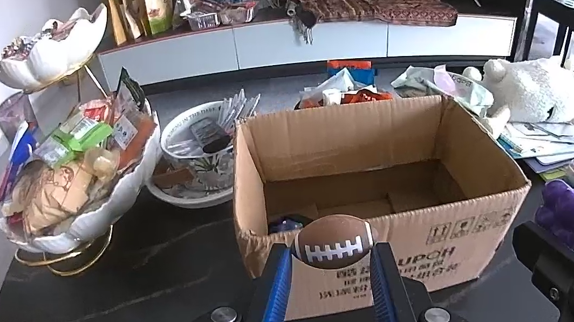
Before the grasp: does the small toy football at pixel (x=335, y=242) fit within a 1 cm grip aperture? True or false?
False.

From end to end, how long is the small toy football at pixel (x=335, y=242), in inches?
About 1 in.

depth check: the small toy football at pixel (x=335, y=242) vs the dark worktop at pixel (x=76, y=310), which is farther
The dark worktop.

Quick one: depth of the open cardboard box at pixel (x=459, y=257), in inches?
About 11 in.

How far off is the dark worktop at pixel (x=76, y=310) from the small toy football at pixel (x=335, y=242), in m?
About 0.40 m.

